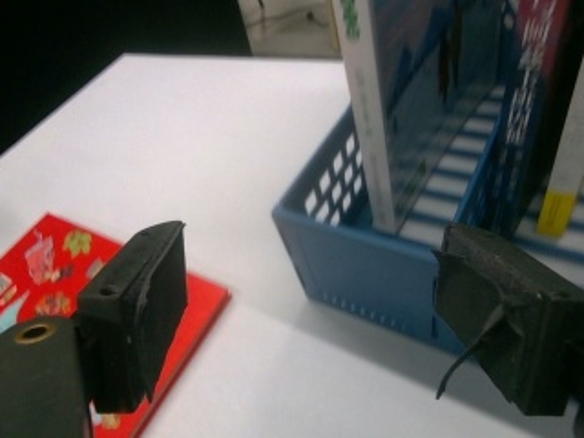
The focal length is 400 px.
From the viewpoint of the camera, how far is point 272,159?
37.0 centimetres

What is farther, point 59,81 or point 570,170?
point 59,81

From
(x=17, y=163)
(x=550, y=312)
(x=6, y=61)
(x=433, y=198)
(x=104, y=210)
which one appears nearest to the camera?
(x=550, y=312)

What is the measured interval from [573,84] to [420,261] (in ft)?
0.38

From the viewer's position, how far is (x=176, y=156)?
41.5cm

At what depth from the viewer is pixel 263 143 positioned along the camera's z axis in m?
0.39

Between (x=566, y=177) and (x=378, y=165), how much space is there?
0.315ft

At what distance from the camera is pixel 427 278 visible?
176 millimetres

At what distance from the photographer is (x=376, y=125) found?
0.701 ft

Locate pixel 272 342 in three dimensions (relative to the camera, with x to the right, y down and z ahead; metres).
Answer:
(-0.013, 0.079, 0.254)

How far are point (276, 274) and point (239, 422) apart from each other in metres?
0.10

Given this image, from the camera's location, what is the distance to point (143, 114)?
491 mm

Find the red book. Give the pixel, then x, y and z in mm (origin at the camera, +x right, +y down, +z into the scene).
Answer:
[26,300], at (-222, 68, 320)

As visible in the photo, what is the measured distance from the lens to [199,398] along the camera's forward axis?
0.24 m

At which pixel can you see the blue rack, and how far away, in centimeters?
[344,256], 20.0 centimeters

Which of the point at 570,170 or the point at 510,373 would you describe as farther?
the point at 570,170

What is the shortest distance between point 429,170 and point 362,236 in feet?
0.47

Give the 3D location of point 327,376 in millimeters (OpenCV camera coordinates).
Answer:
(21, 92, 233)

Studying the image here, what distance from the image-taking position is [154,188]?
0.39 m
